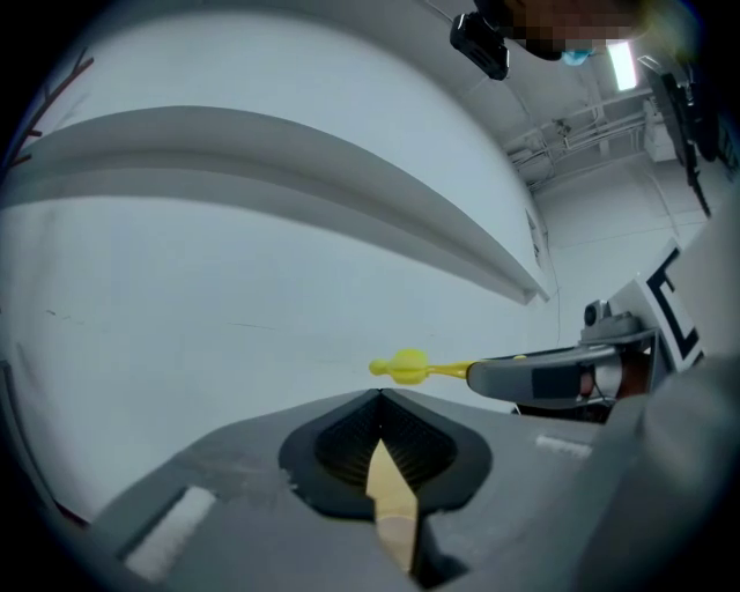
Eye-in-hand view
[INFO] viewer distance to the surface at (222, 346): 29.3 centimeters.
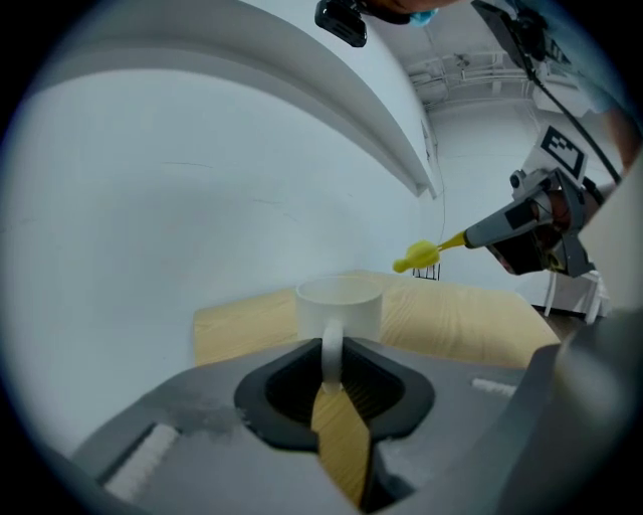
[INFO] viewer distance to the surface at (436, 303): 27.9 centimeters.
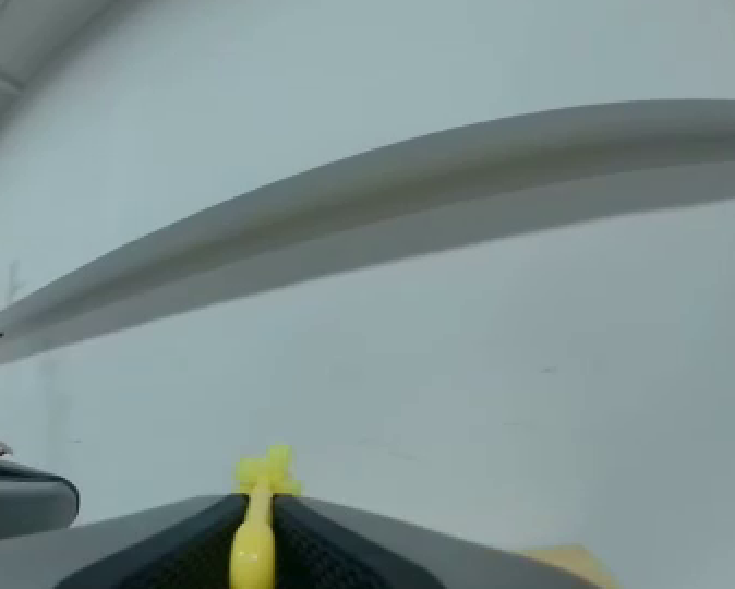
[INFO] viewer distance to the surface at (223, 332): 68.3 centimeters.
